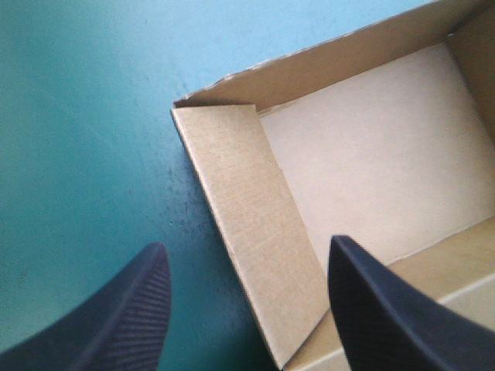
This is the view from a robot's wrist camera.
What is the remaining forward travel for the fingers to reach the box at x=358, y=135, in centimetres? 26.3
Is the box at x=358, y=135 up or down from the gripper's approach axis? down
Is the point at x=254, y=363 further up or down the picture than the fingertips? down
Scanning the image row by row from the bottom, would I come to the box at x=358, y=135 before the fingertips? no
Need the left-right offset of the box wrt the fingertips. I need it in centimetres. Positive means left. -11.3
